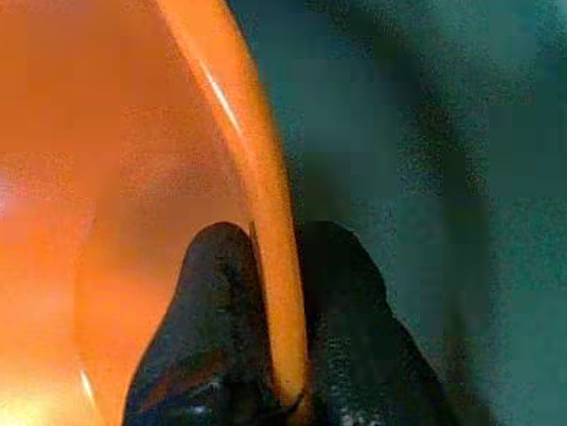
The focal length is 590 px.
Looking through the camera, the plate near (443, 116) is about 0.109 m away.
Judging by eye, the spot at (318, 15) is 0.131 m from the camera.
In the real scene, the spot at (381, 168) and the plate near (443, 116) are separated by 0.018 m, point to point.
